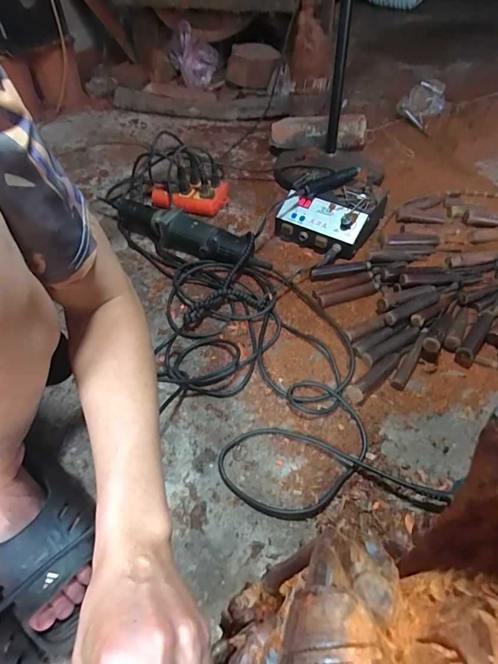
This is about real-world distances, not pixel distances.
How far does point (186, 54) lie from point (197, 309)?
3.838ft

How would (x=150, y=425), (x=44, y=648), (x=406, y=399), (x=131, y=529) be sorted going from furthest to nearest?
(x=406, y=399) > (x=44, y=648) > (x=150, y=425) > (x=131, y=529)

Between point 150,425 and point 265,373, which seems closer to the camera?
point 150,425

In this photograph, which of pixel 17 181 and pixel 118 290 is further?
pixel 118 290

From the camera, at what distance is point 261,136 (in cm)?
121.8

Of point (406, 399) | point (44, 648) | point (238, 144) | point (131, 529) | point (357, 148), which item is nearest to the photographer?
point (131, 529)

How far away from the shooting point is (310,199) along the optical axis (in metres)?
0.778

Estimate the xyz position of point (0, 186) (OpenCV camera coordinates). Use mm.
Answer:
(-139, -81, 212)

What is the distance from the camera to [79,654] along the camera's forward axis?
231 mm

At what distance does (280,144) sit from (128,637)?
109.9 centimetres

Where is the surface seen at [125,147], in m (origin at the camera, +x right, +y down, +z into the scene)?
(-0.382, -0.572, 1.179)

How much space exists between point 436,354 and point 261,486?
0.350 m

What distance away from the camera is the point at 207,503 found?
0.493 metres

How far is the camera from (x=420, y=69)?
158.5 centimetres

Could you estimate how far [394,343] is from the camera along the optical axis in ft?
2.033

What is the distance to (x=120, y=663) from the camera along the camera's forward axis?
0.198m

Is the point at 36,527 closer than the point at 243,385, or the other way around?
the point at 36,527

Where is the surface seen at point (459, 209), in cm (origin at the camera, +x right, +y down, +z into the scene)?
(45.9, -26.6, 82.6)

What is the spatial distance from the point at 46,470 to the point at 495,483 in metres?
0.524

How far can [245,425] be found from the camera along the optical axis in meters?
0.555

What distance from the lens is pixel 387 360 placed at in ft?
1.963

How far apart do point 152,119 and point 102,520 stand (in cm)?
138.4

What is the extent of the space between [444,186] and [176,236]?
0.687 m
